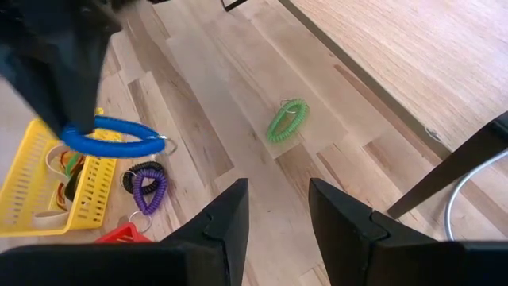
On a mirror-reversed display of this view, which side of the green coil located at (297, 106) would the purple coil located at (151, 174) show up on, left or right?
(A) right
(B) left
(A) right
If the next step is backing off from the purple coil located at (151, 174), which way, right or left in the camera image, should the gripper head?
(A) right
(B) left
(A) right
